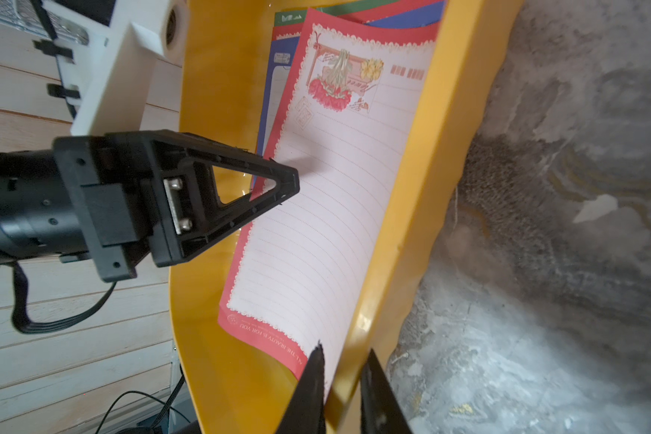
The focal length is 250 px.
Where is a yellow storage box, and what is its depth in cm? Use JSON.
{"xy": [242, 384], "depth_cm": 22.1}
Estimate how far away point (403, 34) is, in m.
0.14
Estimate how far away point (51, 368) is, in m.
0.44
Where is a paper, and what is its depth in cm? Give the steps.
Position in the image: (357, 75)
Opposite edges: (273, 356), (371, 27)
Apparent span = √((371 − 273)² + (356 − 27)²) = 343 px
Actual span ≈ 23.2 cm
Depth = focal length × actual span / apparent span = 250 × 23.2 / 343 = 16.9 cm
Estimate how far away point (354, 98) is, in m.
0.16
